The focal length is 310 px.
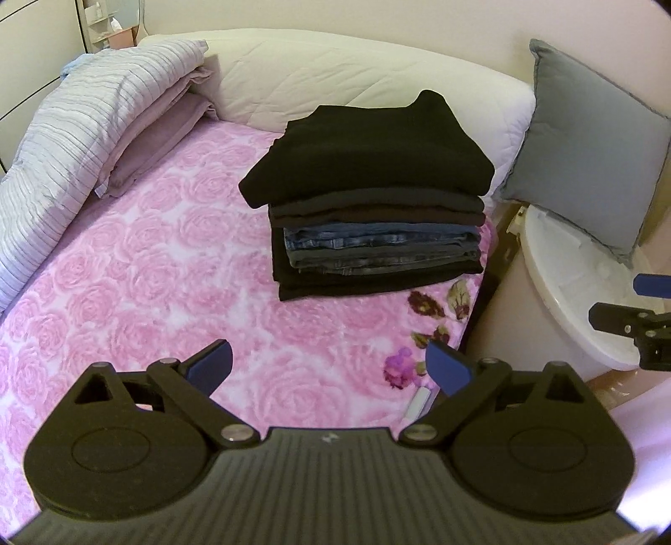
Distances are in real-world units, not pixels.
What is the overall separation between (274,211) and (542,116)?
57.1 centimetres

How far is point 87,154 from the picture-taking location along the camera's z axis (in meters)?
0.481

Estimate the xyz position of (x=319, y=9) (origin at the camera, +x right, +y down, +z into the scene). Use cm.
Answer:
(-4.0, -70.0, 59.2)

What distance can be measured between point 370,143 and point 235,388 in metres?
0.387

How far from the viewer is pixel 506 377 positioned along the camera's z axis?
0.261ft

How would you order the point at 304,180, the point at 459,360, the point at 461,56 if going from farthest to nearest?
the point at 461,56
the point at 304,180
the point at 459,360

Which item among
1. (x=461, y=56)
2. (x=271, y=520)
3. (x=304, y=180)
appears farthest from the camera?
(x=461, y=56)

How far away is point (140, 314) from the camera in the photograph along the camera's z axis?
46.9 centimetres

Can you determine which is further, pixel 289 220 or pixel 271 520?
pixel 289 220

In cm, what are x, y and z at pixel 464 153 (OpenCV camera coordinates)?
(18.5, -17.7, 39.7)

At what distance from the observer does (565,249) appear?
0.554 meters

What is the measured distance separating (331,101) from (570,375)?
707mm

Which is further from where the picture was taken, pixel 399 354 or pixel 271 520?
pixel 399 354

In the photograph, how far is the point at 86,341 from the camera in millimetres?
427

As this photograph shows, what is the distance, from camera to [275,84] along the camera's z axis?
25.81 inches

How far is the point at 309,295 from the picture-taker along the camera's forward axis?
1.618ft

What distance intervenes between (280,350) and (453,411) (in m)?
0.398

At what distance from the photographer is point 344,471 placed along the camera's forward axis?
0.050 meters

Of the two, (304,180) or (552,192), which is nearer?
(304,180)

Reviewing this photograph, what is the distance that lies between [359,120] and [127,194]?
2.009 ft

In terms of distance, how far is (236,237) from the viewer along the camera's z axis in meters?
0.574

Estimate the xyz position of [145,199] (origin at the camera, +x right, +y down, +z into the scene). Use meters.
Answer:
(-0.463, -0.190, 0.648)

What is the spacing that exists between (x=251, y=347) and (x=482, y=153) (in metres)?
0.453
